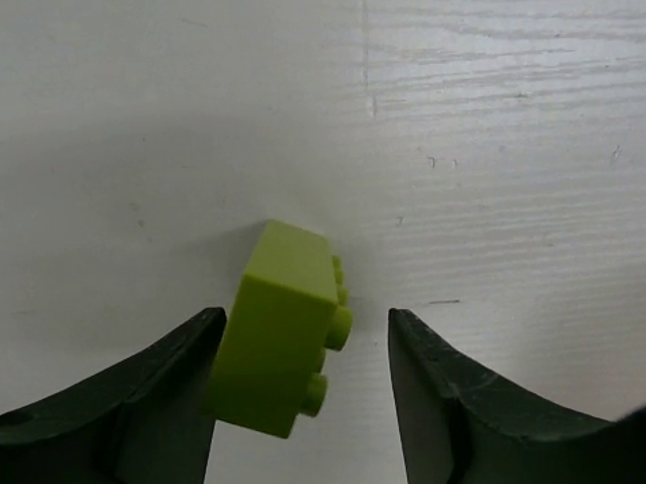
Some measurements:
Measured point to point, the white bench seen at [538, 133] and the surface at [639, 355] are 81 mm apart.
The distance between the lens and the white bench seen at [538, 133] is 155 mm.
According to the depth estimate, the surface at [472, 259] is 163 mm from the camera.
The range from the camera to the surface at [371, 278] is 164 mm.
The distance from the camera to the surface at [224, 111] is 153 mm.
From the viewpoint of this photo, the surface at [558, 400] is 173 mm away.
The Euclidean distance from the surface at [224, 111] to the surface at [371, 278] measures 66 mm.
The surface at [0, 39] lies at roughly 149 mm from the camera.
